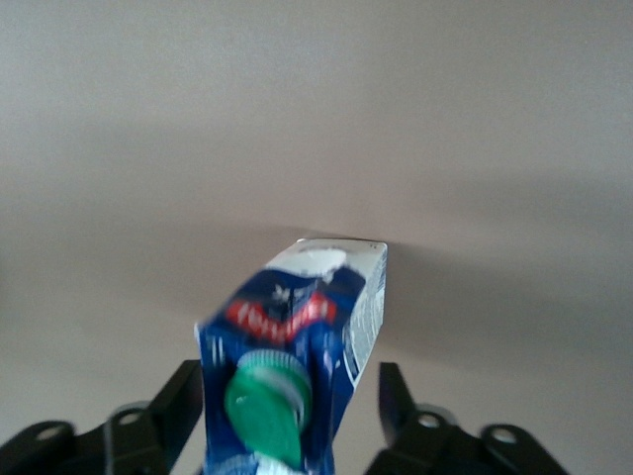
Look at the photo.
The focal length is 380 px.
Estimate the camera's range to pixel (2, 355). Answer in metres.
roughly 0.447 metres
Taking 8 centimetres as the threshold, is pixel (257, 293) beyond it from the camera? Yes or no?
yes
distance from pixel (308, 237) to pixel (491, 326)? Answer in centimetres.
roughly 16.5 centimetres
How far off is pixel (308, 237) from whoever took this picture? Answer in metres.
roughly 0.318 metres
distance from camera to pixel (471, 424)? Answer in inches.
roughly 13.4 inches
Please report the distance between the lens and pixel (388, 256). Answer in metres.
roughly 0.308 metres
